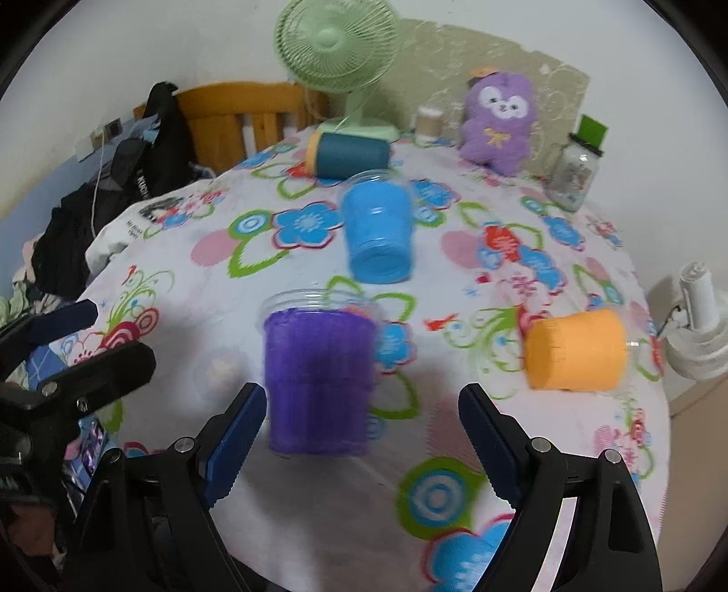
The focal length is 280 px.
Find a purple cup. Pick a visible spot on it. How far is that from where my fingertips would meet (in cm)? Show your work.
Where the fingertips would meet: at (364, 388), depth ≈ 12.9 cm
Purple cup: at (318, 378), depth ≈ 13.0 cm
Ahead = object depth − fingertip depth = 13.0 − 12.9 = 0.1 cm
Right of the fingertips ≈ -2.2 cm
Down from the fingertips ≈ -0.5 cm
Distance = √(ahead² + right² + down²) = √(0.1² + (-2.2)² + (-0.5)²) = 2.3 cm
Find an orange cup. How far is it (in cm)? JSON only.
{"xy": [575, 350], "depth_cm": 14.8}
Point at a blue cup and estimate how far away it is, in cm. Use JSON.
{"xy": [380, 230], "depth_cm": 20.8}
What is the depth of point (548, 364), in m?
0.160
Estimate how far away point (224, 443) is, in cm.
7.3
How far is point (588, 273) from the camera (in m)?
0.281
